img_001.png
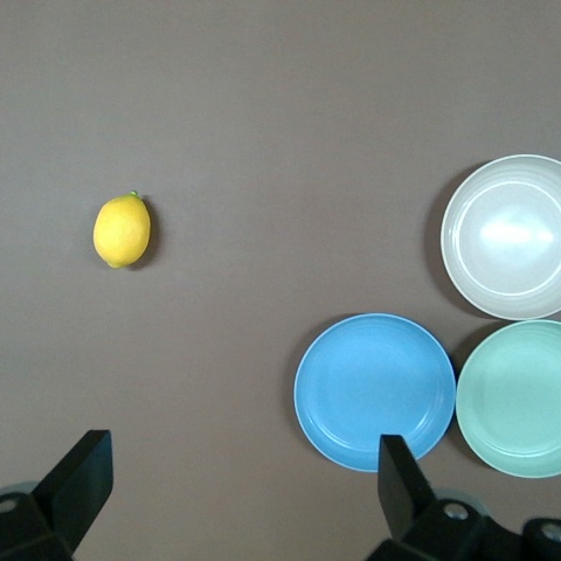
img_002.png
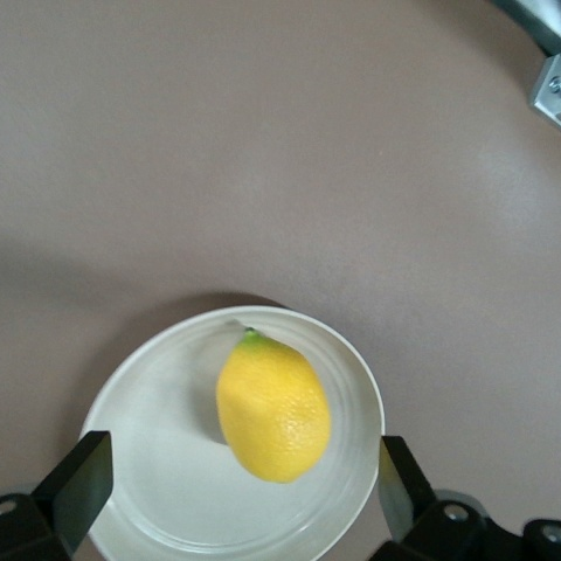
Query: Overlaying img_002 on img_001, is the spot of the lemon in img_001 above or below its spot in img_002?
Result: above
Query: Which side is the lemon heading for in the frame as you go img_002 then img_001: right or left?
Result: left
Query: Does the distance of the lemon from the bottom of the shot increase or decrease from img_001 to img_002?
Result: decrease
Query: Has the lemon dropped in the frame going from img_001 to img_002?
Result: yes
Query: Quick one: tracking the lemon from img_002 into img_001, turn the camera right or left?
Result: left
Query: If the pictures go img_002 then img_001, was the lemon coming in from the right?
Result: yes
